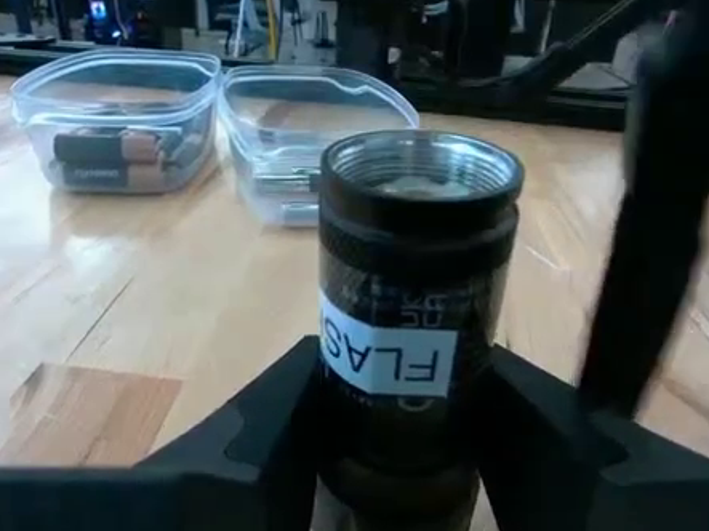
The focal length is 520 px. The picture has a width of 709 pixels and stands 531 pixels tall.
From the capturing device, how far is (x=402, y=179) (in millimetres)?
75

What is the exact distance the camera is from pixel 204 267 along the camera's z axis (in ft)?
0.704

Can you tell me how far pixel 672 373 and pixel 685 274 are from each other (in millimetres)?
136

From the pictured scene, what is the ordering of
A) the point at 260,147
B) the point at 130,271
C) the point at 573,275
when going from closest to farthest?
the point at 130,271 → the point at 573,275 → the point at 260,147

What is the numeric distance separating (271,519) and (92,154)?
0.807 ft

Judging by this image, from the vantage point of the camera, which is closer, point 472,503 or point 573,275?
point 472,503

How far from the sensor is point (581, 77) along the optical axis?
0.487m

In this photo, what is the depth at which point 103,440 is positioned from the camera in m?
0.137

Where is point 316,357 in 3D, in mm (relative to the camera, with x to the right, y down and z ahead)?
(-7, 16, 93)

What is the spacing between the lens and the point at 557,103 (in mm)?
448

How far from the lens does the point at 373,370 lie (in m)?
0.074

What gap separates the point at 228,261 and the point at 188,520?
0.620 feet

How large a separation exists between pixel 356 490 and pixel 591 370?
4.0 cm

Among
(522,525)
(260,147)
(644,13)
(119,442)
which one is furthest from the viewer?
(644,13)

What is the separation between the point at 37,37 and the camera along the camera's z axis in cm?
52.6

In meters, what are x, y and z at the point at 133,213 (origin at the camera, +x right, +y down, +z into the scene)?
(-0.108, -0.025, 0.251)

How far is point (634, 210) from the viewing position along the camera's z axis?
66 mm

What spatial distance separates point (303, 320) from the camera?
18.9 cm

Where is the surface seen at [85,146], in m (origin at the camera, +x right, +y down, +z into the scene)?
(-0.134, -0.059, 0.255)

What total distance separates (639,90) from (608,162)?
0.350 metres

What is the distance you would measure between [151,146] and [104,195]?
0.036m

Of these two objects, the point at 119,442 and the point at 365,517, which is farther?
the point at 119,442

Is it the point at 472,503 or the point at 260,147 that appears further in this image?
the point at 260,147
